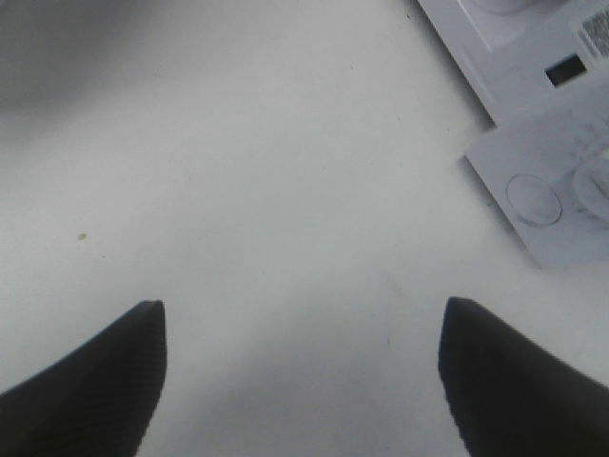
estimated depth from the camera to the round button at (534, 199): 292 millimetres
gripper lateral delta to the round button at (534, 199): 143 millimetres to the right
